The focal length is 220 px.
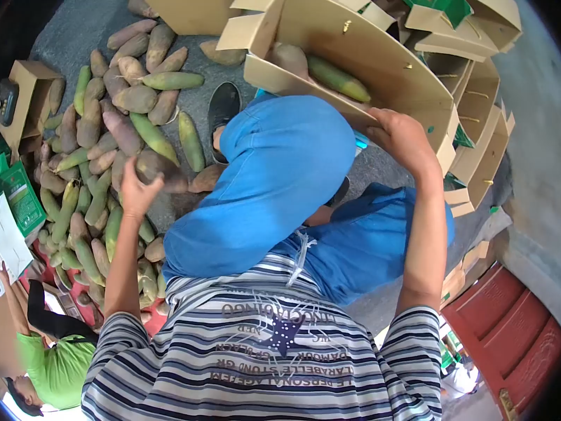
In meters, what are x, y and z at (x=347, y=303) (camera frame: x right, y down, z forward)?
(0.146, 0.198, 0.416)

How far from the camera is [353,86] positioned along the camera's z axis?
441 millimetres

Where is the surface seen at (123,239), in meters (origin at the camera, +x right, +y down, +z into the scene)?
(-0.291, 0.056, 0.321)

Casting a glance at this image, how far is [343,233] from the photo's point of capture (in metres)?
0.398

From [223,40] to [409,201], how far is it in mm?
393

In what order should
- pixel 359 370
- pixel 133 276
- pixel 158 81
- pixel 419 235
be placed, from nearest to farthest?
pixel 359 370, pixel 419 235, pixel 133 276, pixel 158 81

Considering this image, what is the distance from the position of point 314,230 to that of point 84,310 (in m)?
1.297

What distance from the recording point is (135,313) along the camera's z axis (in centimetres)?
31.6

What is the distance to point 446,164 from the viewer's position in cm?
31.9

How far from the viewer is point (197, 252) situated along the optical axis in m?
0.308

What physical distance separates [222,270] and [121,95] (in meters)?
0.544

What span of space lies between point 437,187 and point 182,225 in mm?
394

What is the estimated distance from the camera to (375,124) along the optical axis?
278 mm

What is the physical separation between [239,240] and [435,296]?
316 mm

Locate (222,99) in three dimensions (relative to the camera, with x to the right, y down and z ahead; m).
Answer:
(-0.156, -0.305, 0.521)

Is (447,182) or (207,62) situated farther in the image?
(447,182)

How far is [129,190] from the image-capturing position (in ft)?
1.153

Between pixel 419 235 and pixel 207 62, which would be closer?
pixel 419 235

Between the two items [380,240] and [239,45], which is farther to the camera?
[380,240]

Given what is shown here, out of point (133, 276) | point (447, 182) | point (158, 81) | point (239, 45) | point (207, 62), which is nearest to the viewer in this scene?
point (239, 45)

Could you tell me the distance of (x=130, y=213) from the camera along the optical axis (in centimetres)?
34.7

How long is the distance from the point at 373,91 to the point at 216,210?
468 mm

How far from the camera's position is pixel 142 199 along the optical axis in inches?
14.02
